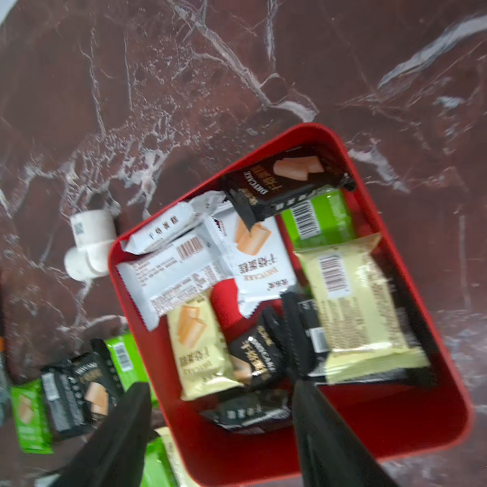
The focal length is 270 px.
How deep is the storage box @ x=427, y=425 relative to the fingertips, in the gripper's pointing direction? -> 3.6 centimeters.
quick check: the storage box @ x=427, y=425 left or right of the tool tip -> Right.
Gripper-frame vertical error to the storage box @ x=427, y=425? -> 7.5 centimeters down.
